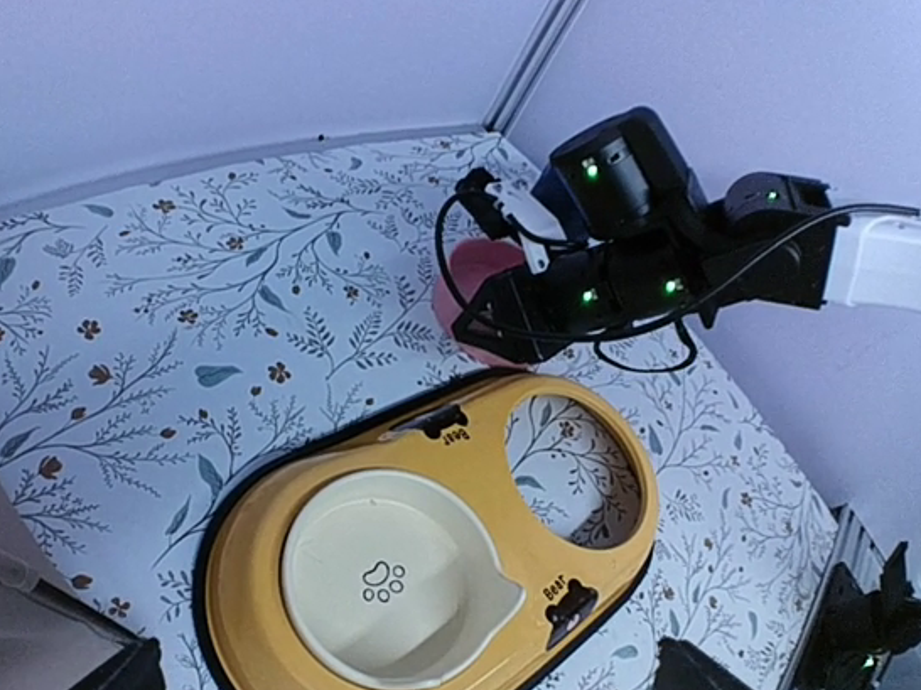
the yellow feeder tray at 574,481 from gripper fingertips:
37.9 centimetres.
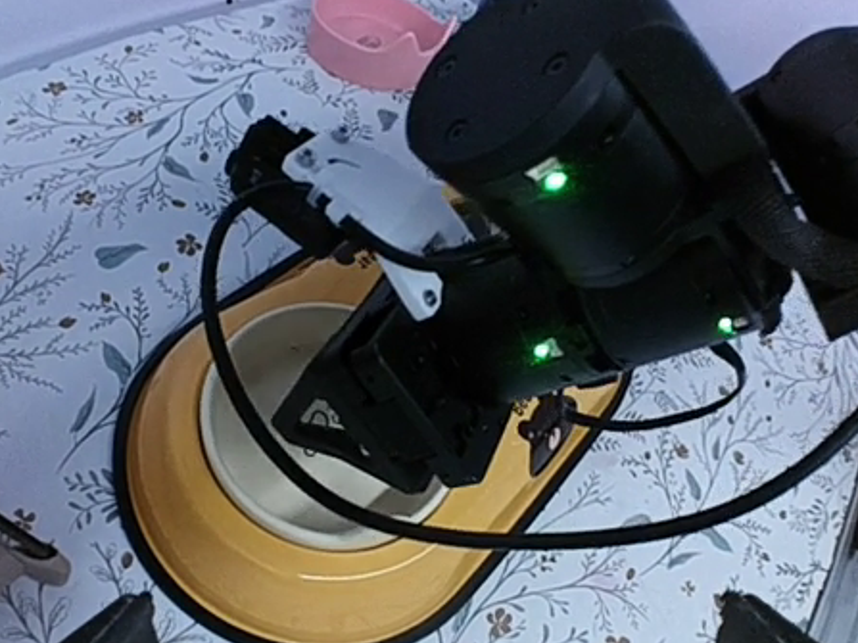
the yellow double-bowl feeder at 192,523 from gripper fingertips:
20.2 centimetres.
